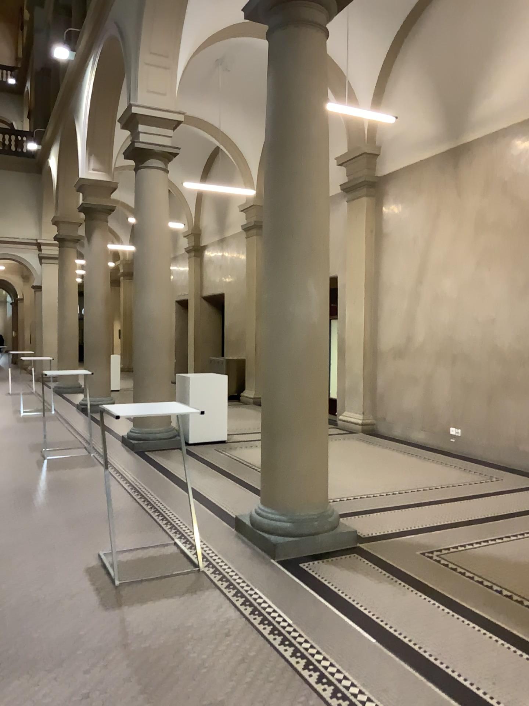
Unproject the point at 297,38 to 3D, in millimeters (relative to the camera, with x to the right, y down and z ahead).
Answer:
(256, -2297, 4418)

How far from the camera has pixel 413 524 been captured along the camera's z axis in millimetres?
4883

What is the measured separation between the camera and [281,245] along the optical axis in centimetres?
444

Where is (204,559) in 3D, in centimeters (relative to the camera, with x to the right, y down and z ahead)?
(-42, 153, 420)

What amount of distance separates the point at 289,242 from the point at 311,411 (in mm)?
1274

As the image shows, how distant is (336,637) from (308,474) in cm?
143

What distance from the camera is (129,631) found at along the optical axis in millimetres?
3189

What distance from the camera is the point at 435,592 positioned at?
3699mm

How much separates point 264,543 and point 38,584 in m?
1.55

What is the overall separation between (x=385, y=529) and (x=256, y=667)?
218cm

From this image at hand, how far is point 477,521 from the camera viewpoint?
4.91 metres

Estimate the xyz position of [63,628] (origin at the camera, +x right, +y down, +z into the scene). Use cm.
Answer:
(-109, 154, 321)

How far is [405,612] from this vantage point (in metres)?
3.43

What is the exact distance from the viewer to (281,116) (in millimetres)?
4449

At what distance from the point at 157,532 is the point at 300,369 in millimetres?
1755

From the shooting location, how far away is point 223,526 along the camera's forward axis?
4.82 m

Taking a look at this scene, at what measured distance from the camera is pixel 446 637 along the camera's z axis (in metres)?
3.15
